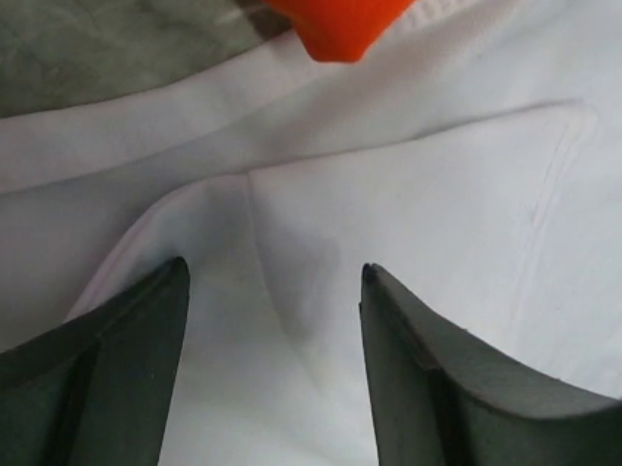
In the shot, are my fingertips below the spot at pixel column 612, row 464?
No

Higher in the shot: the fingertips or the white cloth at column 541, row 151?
The white cloth at column 541, row 151

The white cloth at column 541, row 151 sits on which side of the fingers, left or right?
Right

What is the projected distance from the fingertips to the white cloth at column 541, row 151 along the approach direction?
66 mm

